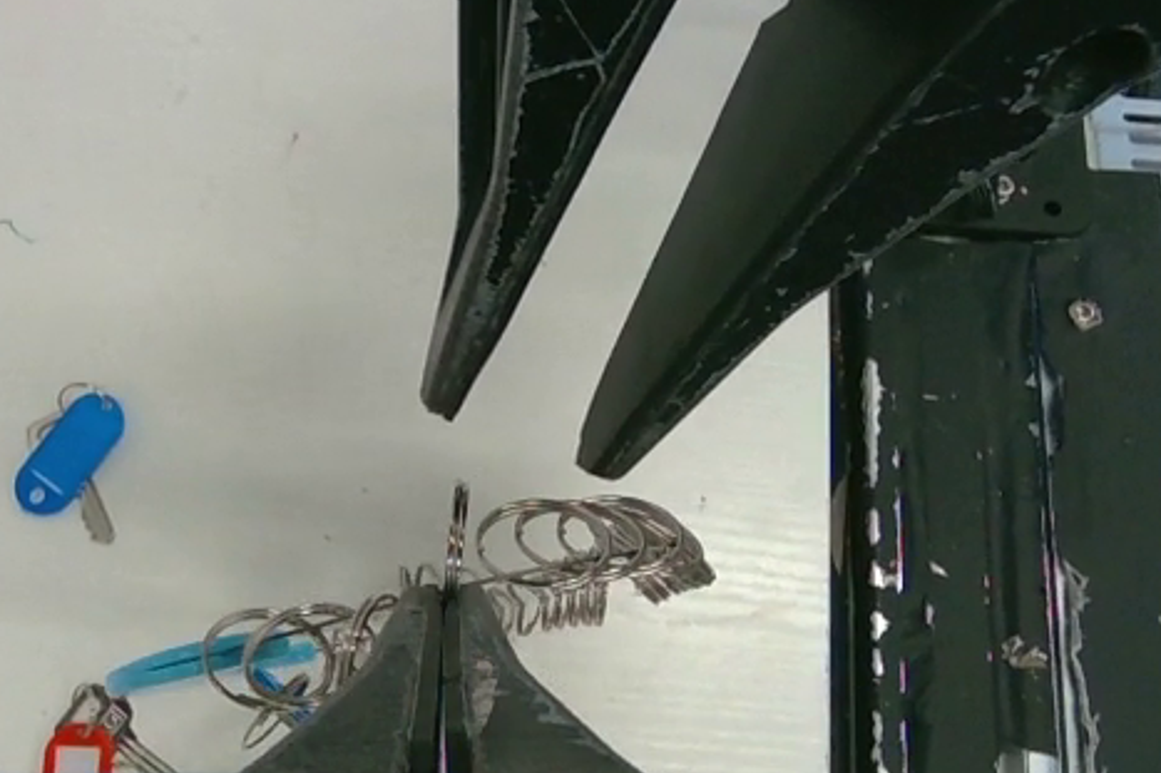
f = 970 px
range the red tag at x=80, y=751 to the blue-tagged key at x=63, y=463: 3.8 inches
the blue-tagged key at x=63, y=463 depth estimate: 13.2 inches
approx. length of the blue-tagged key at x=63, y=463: 1.9 inches
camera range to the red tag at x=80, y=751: 12.2 inches
